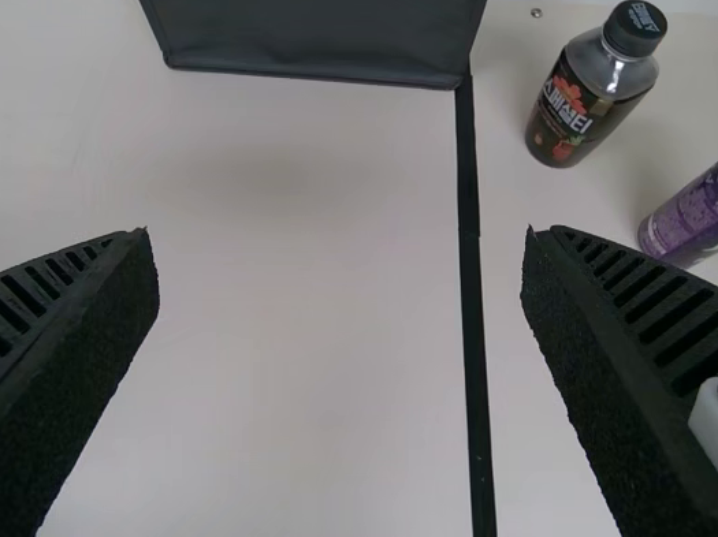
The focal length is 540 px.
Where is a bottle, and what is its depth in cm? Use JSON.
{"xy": [606, 69], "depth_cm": 40.1}
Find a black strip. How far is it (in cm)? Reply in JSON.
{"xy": [467, 157], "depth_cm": 51.0}
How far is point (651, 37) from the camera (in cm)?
37.1
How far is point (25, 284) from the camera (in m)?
0.087
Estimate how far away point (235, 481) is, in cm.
38.0
